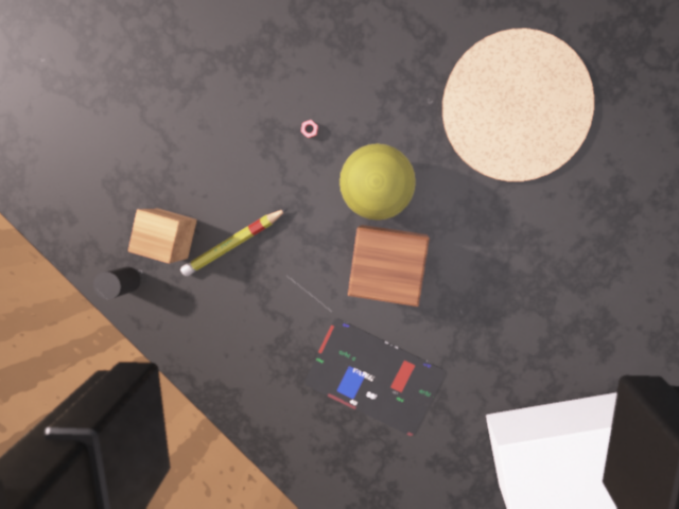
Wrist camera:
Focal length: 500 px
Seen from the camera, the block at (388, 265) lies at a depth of 30.5 cm.
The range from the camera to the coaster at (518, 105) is 31.2 cm.
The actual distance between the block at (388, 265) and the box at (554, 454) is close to 15.2 cm.
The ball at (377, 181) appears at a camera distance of 28.7 cm.
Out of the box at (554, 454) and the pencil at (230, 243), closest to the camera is the box.
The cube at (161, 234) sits 32.7 cm from the camera.
